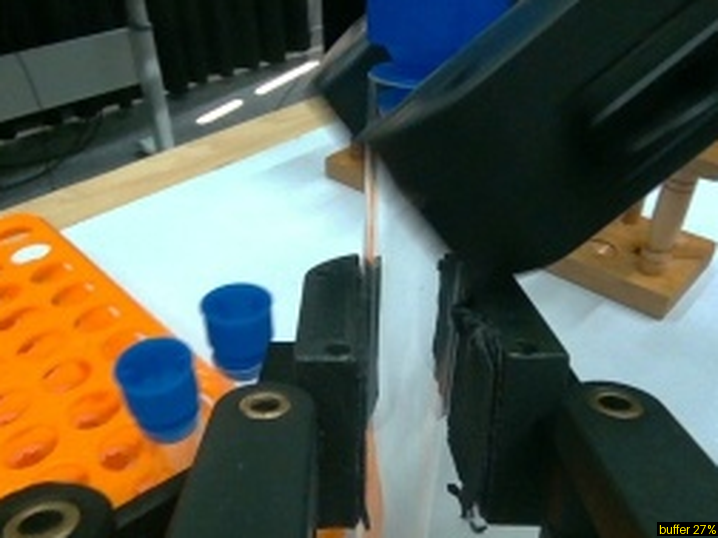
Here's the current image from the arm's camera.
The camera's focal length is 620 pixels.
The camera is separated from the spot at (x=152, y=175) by 49.7 cm.
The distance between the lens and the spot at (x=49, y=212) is 45.2 cm.
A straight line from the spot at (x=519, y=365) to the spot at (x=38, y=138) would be 227.2 cm long.
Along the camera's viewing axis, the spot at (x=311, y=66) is 256.9 cm out.
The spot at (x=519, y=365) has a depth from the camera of 6.7 cm.
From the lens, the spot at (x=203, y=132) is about 206.7 cm away.
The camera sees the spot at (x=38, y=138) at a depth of 202.0 cm.
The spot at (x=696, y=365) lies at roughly 28.7 cm from the camera.
